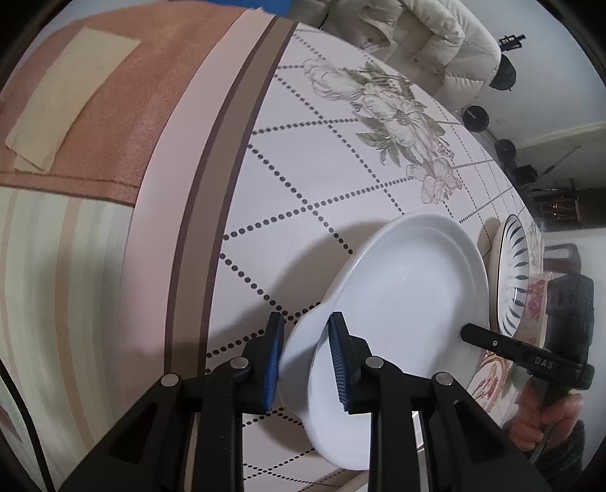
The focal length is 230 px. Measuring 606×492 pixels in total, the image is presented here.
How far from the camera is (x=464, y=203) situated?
214mm

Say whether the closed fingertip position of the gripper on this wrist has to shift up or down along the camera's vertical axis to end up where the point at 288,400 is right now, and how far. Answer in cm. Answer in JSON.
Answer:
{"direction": "down", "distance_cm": 3.6}

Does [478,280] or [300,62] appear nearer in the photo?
[300,62]

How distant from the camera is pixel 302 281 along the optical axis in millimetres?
140

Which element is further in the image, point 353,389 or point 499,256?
point 499,256

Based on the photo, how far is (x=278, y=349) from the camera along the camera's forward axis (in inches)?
3.98

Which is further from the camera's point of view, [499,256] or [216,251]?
[499,256]

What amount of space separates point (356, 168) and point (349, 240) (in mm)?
53

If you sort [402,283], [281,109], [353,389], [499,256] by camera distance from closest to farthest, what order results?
[353,389] → [281,109] → [402,283] → [499,256]

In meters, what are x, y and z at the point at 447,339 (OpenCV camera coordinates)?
(0.138, 0.080, 0.184)

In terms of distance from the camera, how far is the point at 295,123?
14.0 centimetres

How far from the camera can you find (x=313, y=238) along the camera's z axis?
0.143 meters

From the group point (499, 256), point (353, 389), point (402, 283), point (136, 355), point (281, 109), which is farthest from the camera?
point (499, 256)

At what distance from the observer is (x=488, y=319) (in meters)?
0.174

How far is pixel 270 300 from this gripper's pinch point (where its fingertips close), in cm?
2.2

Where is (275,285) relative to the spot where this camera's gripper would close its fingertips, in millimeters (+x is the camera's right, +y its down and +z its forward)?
(-17, -18, 3)

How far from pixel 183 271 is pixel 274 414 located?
0.363 feet

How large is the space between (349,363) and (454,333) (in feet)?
0.564

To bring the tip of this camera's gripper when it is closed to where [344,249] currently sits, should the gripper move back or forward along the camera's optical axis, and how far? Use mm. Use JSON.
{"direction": "forward", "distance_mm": 21}

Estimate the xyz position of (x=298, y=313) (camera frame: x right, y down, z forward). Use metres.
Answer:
(-0.004, 0.034, 0.139)

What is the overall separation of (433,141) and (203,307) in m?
0.257

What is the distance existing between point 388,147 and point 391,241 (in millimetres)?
85

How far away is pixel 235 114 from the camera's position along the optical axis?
0.124m

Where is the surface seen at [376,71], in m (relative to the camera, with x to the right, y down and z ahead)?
(0.073, -0.188, 0.172)

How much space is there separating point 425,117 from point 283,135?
17.4 centimetres

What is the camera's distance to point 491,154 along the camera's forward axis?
1803 mm

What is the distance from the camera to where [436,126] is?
202 mm
